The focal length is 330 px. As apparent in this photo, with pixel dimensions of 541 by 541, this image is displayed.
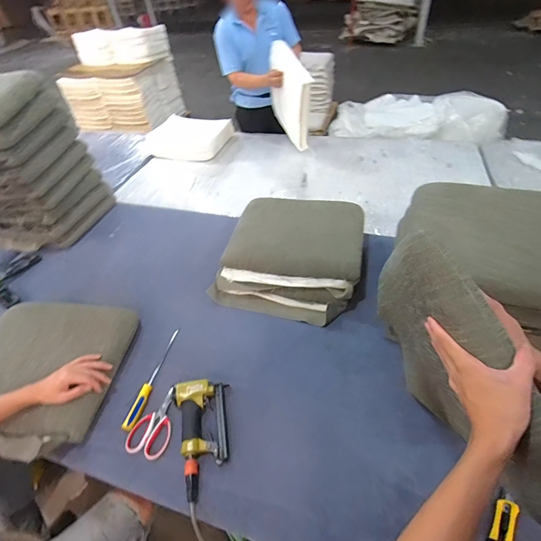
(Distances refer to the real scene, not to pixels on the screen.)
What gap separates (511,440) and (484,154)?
225.9cm

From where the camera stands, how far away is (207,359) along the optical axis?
93.8 cm

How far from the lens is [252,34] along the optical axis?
2.118 metres

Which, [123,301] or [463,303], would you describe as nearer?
[463,303]

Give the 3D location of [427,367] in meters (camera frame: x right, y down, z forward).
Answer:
(0.364, 0.225, 0.756)

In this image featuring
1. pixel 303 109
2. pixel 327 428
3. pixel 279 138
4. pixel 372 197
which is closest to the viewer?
pixel 327 428

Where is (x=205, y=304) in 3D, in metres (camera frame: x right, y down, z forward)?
(-0.217, 0.114, 1.087)

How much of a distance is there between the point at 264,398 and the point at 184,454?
22.4cm

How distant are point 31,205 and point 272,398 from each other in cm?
116.1

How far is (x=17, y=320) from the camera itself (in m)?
1.046

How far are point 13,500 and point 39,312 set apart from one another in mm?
560

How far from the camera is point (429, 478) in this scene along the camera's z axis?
2.258 feet

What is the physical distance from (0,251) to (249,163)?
144.1cm

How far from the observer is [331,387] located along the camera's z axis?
0.854 metres

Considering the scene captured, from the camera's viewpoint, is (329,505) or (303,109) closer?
(329,505)

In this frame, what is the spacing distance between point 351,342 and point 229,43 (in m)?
2.155

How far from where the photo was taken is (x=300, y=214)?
3.729 ft

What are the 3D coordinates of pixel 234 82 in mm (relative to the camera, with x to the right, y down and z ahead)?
(-246, -1295, 2239)

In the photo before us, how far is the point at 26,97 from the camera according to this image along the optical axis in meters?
1.187

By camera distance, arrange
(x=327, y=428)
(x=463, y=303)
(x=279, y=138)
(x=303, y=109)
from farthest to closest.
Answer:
(x=279, y=138) > (x=303, y=109) > (x=327, y=428) > (x=463, y=303)

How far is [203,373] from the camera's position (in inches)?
35.43

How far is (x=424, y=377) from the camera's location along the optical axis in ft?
2.526

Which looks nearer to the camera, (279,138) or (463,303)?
(463,303)
